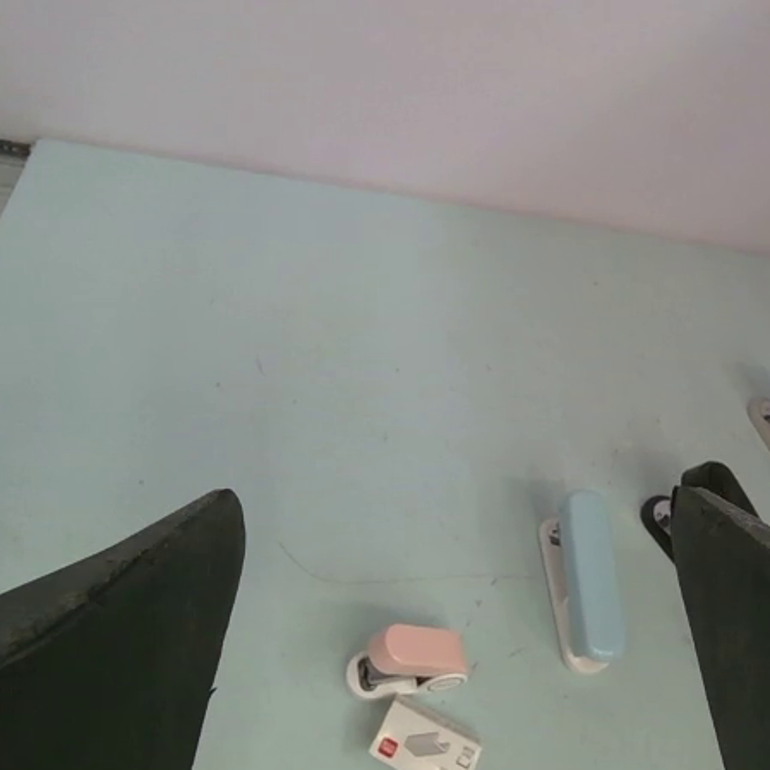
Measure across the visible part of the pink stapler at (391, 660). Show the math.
Physical span ≈ 6.6 cm
Edges: (348, 666), (464, 651)
Apparent span = sqrt((464 - 348)^2 + (666 - 651)^2) = 117 px
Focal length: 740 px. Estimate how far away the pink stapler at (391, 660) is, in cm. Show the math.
Distance = focal length * physical span / apparent span = 740 * 6.6 / 117 = 41.7 cm
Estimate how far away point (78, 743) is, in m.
0.085
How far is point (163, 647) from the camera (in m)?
0.109
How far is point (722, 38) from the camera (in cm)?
60.9
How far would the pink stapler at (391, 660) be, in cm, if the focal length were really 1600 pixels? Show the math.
Distance = focal length * physical span / apparent span = 1600 * 6.6 / 117 = 90.3 cm
